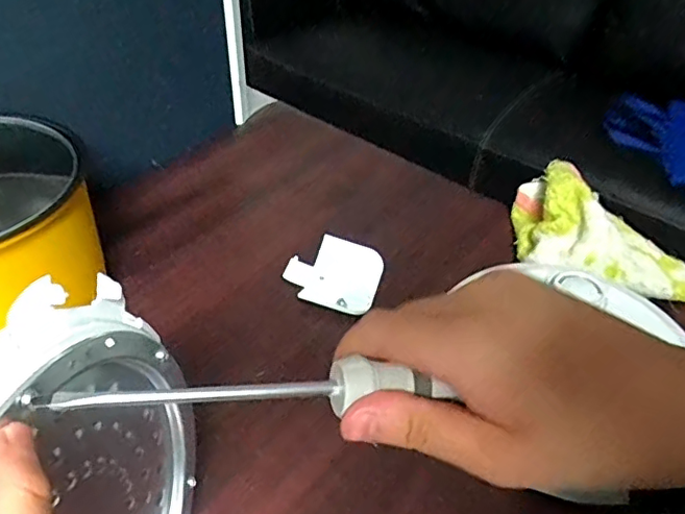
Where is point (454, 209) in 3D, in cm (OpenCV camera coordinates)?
(10.8, -4.6, 58.2)

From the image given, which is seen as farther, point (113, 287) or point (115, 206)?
point (115, 206)

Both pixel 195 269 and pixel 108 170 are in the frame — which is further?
pixel 108 170

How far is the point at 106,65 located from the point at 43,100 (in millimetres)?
72

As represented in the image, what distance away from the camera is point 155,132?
0.64 m

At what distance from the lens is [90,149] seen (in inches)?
24.49

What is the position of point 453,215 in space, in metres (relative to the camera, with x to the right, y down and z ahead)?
(0.105, -0.040, 0.571)

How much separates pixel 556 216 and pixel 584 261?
4.9 centimetres

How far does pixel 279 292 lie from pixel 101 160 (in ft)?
0.89

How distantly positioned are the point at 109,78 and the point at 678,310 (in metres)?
0.58

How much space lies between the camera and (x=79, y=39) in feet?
1.92

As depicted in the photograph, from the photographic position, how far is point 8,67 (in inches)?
22.34

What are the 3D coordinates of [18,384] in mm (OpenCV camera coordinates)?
(-106, 42, 191)

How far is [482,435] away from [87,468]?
15.7 centimetres

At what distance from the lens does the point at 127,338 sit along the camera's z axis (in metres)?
0.26

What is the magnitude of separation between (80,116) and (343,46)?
0.34 meters

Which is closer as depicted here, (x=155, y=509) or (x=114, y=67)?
(x=155, y=509)

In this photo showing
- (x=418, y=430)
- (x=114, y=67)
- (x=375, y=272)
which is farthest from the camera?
(x=114, y=67)

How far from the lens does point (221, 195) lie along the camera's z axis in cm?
63.5

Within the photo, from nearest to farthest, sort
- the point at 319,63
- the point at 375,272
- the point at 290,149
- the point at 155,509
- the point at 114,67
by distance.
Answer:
the point at 155,509
the point at 375,272
the point at 114,67
the point at 290,149
the point at 319,63

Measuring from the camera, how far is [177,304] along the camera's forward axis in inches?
19.88

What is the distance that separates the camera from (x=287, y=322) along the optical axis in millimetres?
485

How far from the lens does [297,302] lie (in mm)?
490
